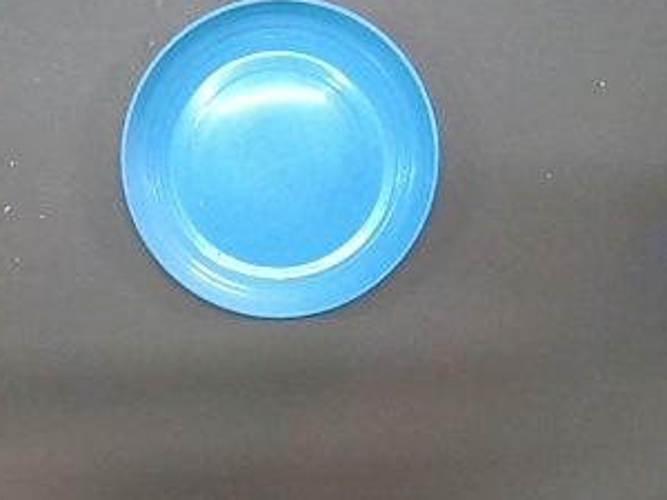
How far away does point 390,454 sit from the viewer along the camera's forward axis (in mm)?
600

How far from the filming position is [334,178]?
0.570 metres

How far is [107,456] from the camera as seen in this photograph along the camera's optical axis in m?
0.575

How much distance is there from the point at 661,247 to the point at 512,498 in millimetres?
199

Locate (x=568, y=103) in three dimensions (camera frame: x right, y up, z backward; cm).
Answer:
(15.0, 9.4, -59.2)

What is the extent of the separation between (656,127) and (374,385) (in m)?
0.251

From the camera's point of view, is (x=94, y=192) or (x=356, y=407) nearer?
(x=94, y=192)

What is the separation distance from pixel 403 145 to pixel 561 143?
108mm

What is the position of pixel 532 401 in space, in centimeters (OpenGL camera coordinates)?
(13.6, -10.5, -60.9)

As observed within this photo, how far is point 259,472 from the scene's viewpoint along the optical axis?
0.590 metres

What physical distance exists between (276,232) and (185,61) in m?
0.123

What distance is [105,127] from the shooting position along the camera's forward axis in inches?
21.86

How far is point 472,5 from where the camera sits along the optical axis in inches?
22.77

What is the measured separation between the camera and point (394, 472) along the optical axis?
0.602 meters

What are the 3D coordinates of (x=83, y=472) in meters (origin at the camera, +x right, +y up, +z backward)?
(-0.174, -0.154, -0.574)

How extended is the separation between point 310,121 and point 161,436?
0.235 meters

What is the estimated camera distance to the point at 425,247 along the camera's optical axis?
589 mm

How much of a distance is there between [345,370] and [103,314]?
0.169 m

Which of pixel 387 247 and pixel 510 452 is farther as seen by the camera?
pixel 510 452

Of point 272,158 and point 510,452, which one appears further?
point 510,452

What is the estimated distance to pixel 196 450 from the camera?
0.583 metres
